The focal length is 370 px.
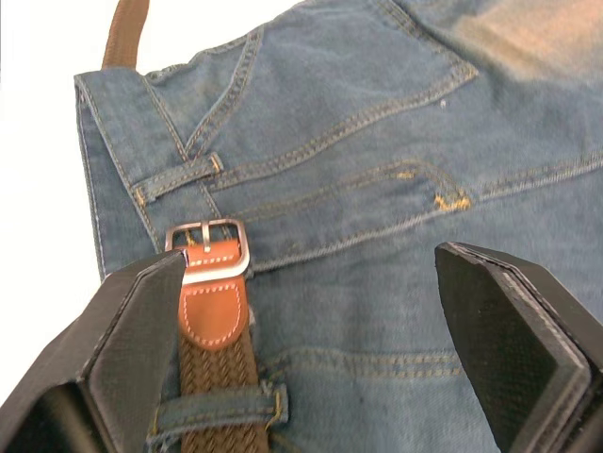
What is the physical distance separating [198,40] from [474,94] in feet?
0.569

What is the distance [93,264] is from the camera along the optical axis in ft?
0.537

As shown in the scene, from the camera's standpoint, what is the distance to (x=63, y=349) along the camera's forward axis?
0.198 ft

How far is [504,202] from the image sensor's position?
0.179m

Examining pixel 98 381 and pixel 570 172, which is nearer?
pixel 98 381

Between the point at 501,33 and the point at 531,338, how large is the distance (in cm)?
23.3

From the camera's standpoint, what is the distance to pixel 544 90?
204mm

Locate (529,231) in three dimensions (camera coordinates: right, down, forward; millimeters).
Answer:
(109, 4, 174)

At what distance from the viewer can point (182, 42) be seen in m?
0.233

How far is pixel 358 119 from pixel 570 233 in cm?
11.9

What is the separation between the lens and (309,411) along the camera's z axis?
0.134m

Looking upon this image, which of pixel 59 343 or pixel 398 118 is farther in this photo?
pixel 398 118

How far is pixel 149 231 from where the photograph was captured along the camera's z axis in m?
0.165

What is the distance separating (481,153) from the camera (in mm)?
193

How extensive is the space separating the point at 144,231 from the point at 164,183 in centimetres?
2.5

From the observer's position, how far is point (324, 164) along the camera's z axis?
0.190 metres

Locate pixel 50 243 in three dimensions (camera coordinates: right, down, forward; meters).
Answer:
(-0.115, 0.010, 0.166)

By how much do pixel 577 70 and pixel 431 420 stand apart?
21.1 centimetres

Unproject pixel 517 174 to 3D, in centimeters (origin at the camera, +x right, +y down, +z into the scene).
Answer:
(11.0, -2.4, 18.5)

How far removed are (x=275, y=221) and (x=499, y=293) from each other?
11.9 cm

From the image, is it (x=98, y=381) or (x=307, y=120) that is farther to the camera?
(x=307, y=120)
